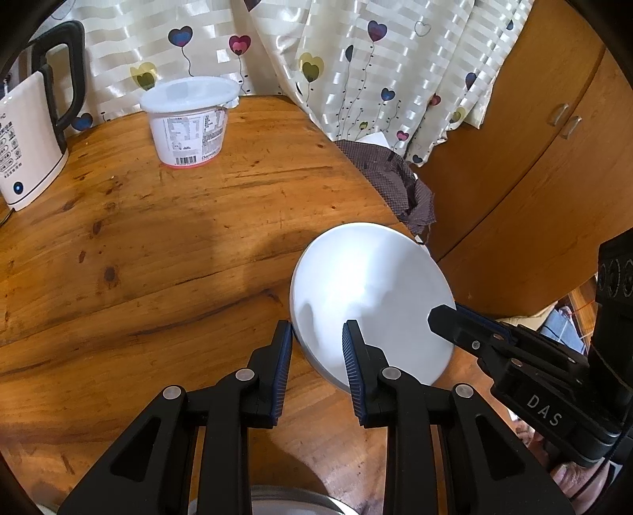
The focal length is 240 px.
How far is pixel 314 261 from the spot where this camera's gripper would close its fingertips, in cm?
3.9

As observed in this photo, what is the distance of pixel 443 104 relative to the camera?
0.550 metres

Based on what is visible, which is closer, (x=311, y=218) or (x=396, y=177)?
(x=311, y=218)

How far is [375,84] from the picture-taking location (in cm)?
55.5

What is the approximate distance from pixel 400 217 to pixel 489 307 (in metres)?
0.565

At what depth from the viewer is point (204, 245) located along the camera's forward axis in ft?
0.663

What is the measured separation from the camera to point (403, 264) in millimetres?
168

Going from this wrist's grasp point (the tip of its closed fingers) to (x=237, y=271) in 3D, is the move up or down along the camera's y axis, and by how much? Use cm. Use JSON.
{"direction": "up", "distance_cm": 3.0}

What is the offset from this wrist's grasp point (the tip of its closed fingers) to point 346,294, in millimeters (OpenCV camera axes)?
(22, -16, 32)

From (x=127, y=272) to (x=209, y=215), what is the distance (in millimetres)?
98

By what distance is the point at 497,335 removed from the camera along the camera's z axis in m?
0.103

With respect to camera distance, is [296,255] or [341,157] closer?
[296,255]

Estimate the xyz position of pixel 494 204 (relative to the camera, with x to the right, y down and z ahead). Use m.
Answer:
(0.609, -0.207, 0.639)

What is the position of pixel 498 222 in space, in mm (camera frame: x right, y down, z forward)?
(628, -149, 649)

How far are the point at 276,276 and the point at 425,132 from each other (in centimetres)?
75.7

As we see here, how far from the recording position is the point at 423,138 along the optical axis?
2.243ft

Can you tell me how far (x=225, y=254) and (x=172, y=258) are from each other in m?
0.049

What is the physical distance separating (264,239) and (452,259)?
34.61 inches

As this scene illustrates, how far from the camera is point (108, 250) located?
0.169 meters

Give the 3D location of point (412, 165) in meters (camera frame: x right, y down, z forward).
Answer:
(0.383, -0.392, 0.846)

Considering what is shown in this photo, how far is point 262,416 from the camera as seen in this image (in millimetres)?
65

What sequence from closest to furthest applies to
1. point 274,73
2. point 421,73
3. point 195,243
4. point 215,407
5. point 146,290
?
point 215,407, point 146,290, point 195,243, point 274,73, point 421,73

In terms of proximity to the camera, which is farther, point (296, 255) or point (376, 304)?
point (296, 255)

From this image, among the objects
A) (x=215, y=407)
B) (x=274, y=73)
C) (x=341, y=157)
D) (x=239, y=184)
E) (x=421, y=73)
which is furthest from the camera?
(x=421, y=73)

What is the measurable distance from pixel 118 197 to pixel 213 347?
20.2 centimetres

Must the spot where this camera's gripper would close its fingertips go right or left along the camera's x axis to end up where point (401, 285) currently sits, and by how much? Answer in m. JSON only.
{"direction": "right", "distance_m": 0.064}

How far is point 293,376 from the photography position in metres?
0.167
